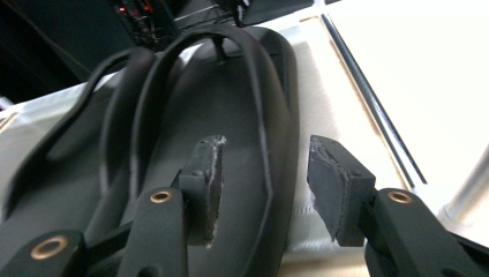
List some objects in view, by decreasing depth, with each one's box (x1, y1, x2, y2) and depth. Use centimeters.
- black flip-flop: [123, 25, 299, 276], 19.9 cm
- black flip-flop: [0, 47, 156, 269], 17.4 cm

